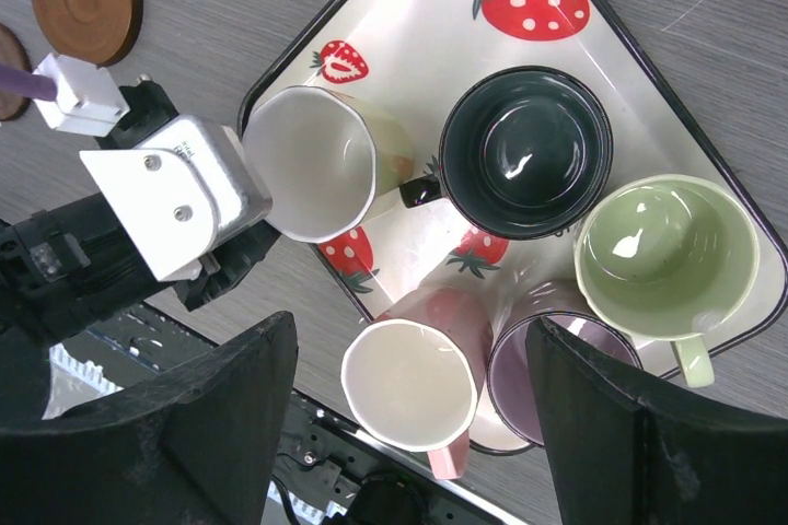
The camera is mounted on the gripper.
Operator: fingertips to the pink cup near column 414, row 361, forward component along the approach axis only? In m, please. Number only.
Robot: 0.058
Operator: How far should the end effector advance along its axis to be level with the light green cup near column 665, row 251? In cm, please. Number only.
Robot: 12.9
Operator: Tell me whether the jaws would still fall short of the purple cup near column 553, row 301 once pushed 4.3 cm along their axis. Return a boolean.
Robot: True
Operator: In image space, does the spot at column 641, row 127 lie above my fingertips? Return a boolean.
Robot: True
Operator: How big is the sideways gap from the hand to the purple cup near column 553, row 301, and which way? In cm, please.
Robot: right 8.3
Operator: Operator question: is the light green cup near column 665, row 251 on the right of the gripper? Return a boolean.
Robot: True
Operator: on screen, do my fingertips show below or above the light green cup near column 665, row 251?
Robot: Below
